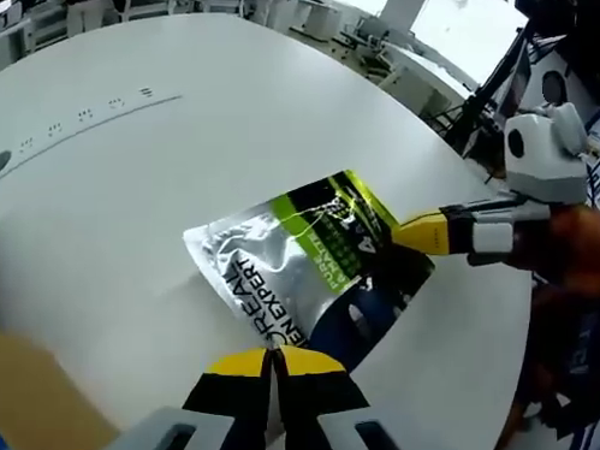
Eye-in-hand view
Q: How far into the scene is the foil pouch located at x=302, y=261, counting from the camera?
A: Around 15.1 centimetres.
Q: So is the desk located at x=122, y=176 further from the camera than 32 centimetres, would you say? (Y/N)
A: N.
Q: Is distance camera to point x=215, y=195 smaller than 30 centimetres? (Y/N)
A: Y.
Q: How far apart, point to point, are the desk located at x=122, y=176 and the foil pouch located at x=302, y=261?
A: Around 16.5 centimetres.
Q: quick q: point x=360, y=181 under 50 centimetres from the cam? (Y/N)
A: Y.
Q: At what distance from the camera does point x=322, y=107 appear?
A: Around 34.1 centimetres.
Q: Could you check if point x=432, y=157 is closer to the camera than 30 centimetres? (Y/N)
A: N.
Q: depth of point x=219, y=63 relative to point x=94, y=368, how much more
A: Around 24.9 centimetres.
